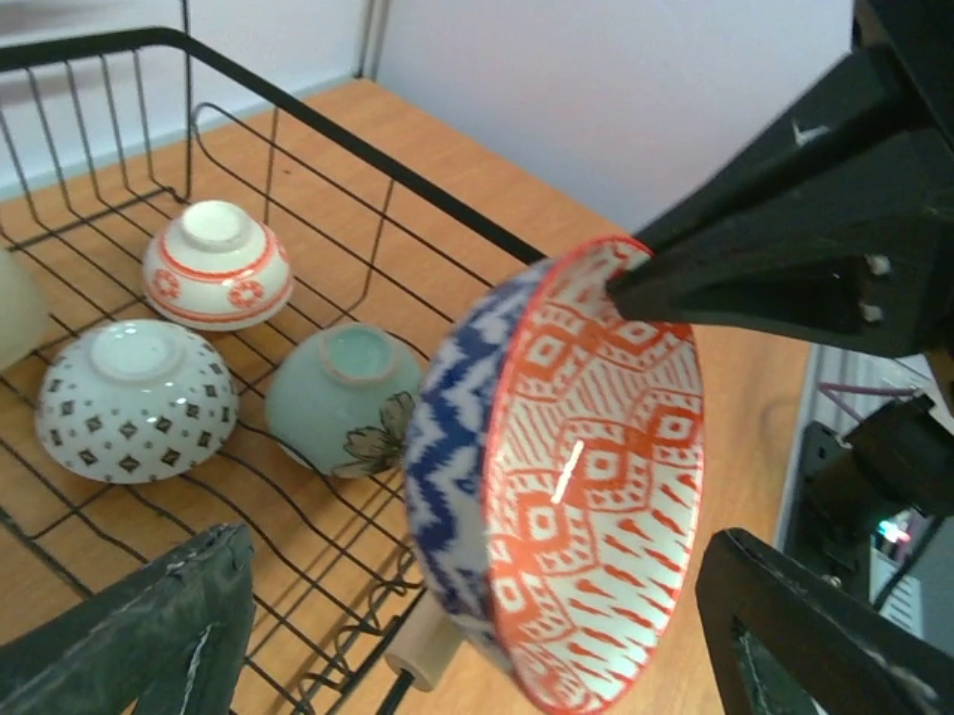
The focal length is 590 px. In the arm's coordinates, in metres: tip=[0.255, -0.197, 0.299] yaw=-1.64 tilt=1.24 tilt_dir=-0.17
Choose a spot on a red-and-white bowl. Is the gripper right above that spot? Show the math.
Red-and-white bowl: pixel (555, 450)
Going straight down, the gripper lands at: (453, 596)
Gap right in the picture ≈ 0.043 m
Gap up in the picture ≈ 0.069 m
Picture right, in the arm's axes = (cos(yaw), sin(yaw)) = (cos(-1.64), sin(-1.64)) = (-0.069, -0.998)
Picture up, in the arm's axes = (-sin(yaw), cos(yaw)) = (0.998, -0.069)
Move = gap right * picture right + gap up * picture up = 0.043 * (-0.069, -0.998) + 0.069 * (0.998, -0.069) = (0.066, -0.048) m
Goal = tip + move = (0.255, -0.197) + (0.066, -0.048) = (0.321, -0.245) m
Length of the move = sqrt(0.066^2 + (-0.048)^2) = 0.082 m
Lined up (within 0.02 m)? 0.082 >= 0.02, so no
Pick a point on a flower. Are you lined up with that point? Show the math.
Flower: pixel (376, 447)
Going straight down, the gripper lands at: (453, 596)
Gap right in the picture ≈ -0.004 m
Gap up in the picture ≈ 0.183 m
Picture right, in the arm's axes = (cos(yaw), sin(yaw)) = (cos(-1.64), sin(-1.64)) = (-0.069, -0.998)
Picture up, in the arm's axes = (-sin(yaw), cos(yaw)) = (0.998, -0.069)
Move = gap right * picture right + gap up * picture up = -0.004 * (-0.069, -0.998) + 0.183 * (0.998, -0.069) = (0.183, -0.009) m
Goal = tip + move = (0.255, -0.197) + (0.183, -0.009) = (0.438, -0.206) m
Length of the move = sqrt(0.183^2 + (-0.009)^2) = 0.183 m
Lined up (within 0.02 m)? 0.183 >= 0.02, so no
